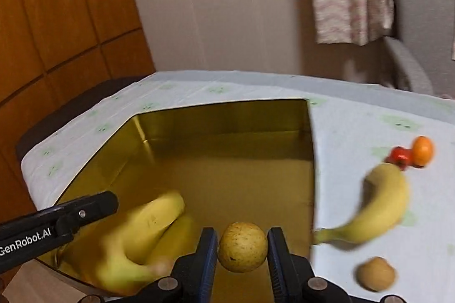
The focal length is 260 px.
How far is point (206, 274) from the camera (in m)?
0.087
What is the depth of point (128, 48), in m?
1.391
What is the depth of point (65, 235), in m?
0.111
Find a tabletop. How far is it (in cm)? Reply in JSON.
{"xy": [435, 251], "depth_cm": 17.7}
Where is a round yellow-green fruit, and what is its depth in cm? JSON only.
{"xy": [243, 247], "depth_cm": 11.1}
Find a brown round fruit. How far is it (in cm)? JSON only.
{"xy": [375, 274], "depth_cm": 15.9}
